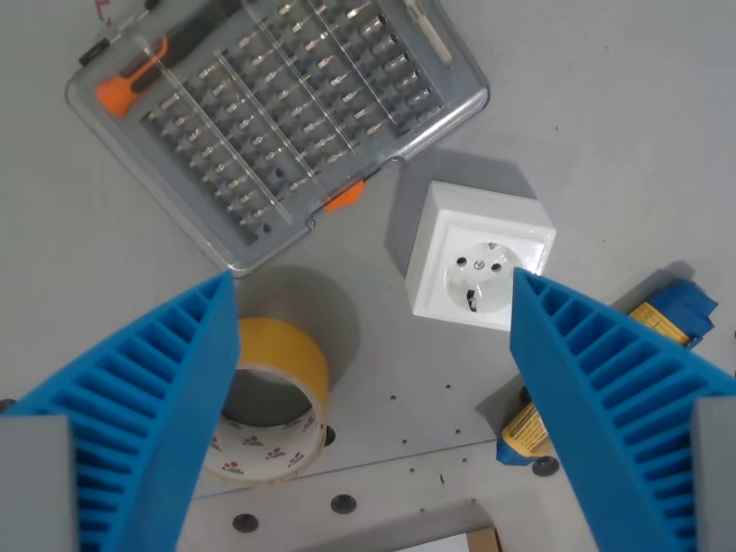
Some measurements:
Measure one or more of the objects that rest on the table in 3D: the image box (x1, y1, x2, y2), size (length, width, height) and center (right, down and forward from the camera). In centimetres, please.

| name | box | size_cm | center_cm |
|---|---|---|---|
| white power socket | [406, 182, 557, 331] | [6.3, 6.1, 5.0] | [5.7, -1.3, 37.5] |
| yellow tape roll | [205, 317, 329, 484] | [8.9, 6.1, 5.1] | [-5.6, 7.6, 41.4] |

